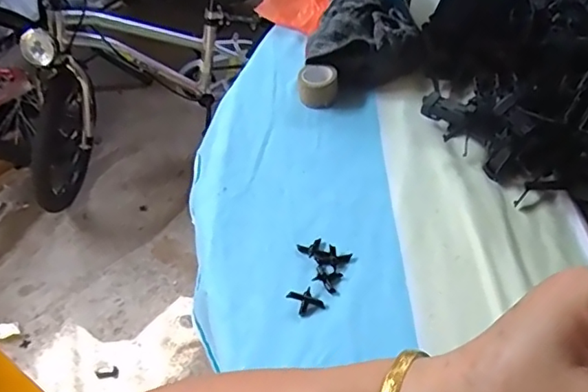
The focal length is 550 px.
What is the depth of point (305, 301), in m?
0.39
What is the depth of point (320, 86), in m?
0.51
